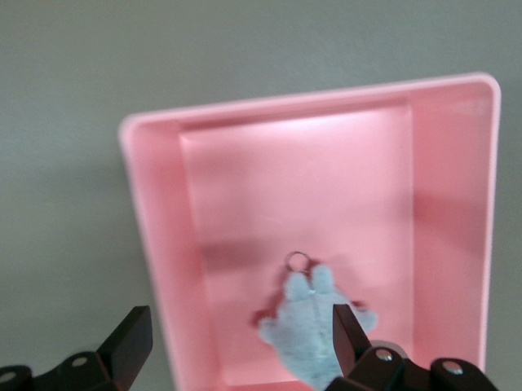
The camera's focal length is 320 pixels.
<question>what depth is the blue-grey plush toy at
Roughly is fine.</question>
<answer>approximately 28 centimetres</answer>
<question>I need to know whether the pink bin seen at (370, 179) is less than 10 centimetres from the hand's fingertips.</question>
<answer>no</answer>
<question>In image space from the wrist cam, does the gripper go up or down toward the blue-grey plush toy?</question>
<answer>down</answer>
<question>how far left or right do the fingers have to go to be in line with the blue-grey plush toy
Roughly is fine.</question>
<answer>right by 4 centimetres</answer>
